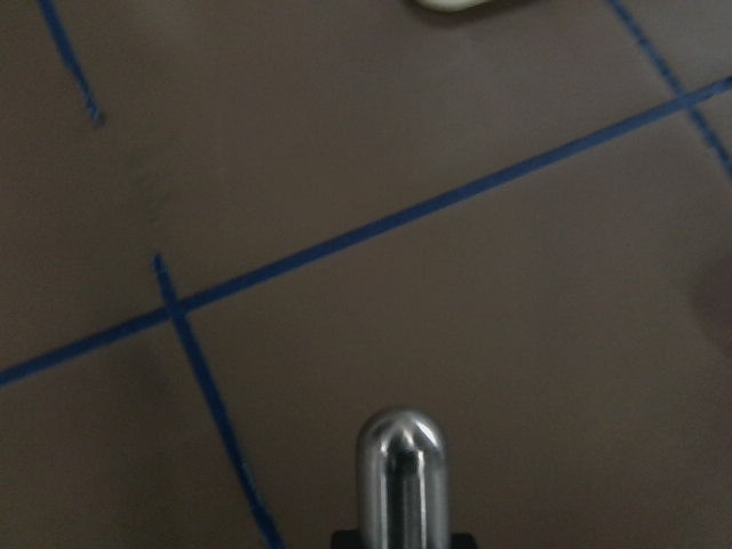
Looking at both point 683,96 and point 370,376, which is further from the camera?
point 683,96

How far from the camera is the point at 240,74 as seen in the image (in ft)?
1.066

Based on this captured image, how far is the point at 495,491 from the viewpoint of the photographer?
12.54 inches

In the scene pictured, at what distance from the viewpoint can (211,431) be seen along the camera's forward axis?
0.309 metres

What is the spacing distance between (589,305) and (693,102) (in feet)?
0.493

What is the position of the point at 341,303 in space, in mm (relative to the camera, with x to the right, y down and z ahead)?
(-15, 16, 318)

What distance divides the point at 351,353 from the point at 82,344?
0.513ft

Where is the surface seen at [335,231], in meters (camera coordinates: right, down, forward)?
(-0.019, -0.028, 0.321)

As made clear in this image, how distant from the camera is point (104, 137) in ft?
1.042

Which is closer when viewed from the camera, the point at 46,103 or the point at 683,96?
the point at 46,103

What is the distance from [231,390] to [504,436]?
0.543 feet

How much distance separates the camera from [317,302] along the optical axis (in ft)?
1.040

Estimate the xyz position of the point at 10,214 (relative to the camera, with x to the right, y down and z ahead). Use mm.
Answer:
(-209, -37, 312)

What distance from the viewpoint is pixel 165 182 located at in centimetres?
31.8

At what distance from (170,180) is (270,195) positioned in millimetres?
60

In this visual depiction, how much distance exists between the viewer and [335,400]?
314 millimetres

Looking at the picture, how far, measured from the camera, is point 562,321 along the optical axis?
0.326 metres

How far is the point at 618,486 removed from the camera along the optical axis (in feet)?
1.053

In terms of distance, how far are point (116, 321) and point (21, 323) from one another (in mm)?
55

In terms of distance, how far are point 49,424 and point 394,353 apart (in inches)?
8.00
